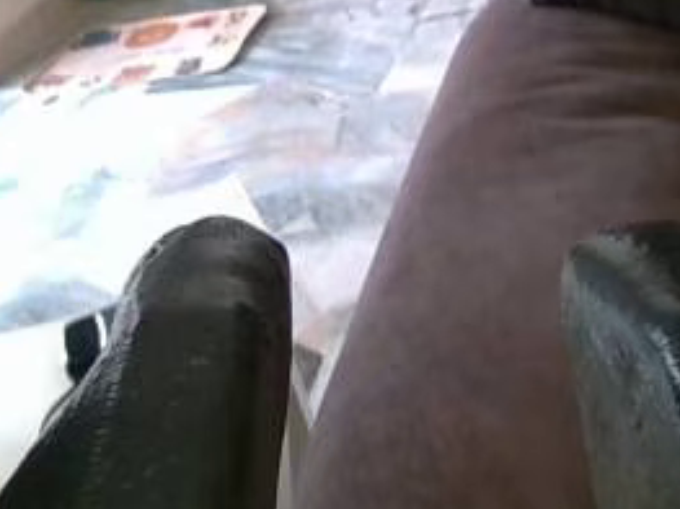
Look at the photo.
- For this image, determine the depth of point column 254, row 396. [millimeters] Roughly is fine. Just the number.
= 73
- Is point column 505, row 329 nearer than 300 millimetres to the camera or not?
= no
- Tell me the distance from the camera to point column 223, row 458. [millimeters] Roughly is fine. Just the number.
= 65
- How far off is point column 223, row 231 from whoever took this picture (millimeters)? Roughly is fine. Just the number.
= 95
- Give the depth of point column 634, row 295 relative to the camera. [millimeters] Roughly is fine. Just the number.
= 82
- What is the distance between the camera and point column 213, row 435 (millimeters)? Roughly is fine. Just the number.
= 66
